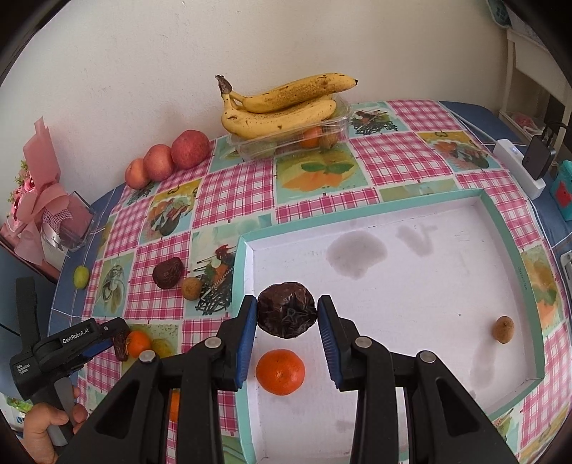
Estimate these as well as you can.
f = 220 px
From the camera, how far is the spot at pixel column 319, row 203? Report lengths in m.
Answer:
0.249 m.
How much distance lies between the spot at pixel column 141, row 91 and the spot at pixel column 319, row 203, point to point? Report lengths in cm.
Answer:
approx 44.1 cm
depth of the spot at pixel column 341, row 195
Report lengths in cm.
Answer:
About 24.6 cm from the camera.
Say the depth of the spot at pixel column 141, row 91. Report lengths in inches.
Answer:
It's roughly 11.7 in from the lens.
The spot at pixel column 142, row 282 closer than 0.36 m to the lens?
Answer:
Yes.
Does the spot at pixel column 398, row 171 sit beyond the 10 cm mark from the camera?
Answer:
Yes.
